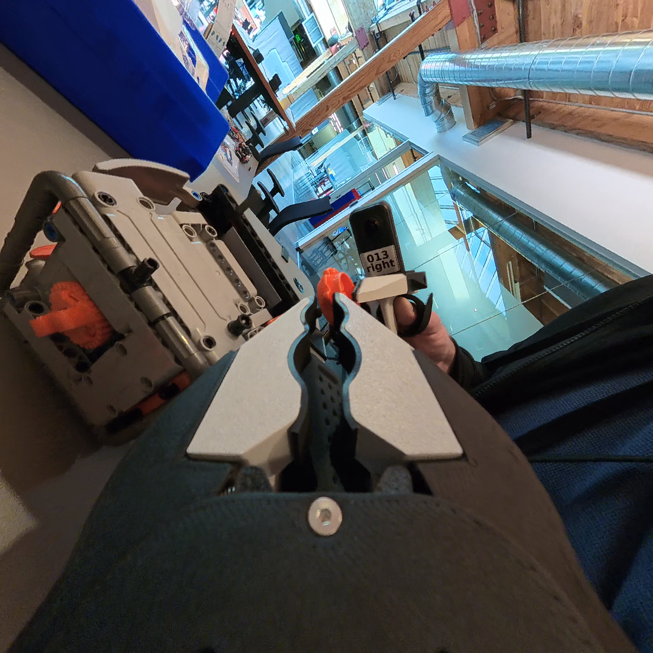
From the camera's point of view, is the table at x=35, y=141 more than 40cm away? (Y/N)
N
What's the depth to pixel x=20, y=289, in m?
around 0.117m
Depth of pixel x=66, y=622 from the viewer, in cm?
around 4.1cm
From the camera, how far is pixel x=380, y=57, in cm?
around 298.5cm
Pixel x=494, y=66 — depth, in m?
around 2.223m
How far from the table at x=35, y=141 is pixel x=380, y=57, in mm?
around 4028mm
